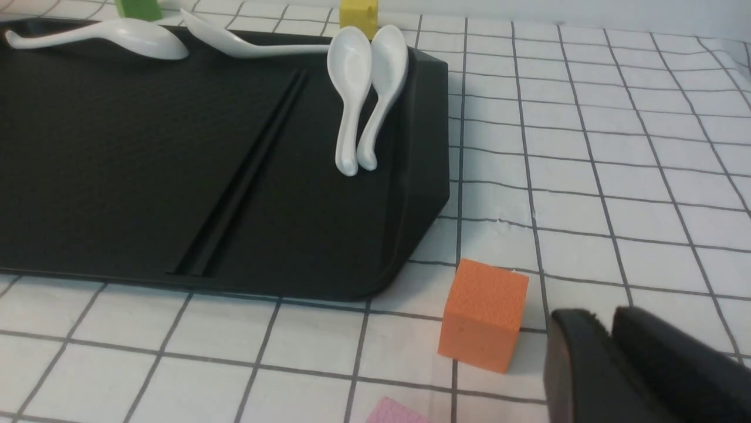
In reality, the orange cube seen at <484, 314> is 0.03m wide.
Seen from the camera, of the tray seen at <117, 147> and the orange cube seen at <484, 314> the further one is the tray.
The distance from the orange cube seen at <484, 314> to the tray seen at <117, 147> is 0.29m.
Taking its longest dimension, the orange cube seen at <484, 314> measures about 0.05m.
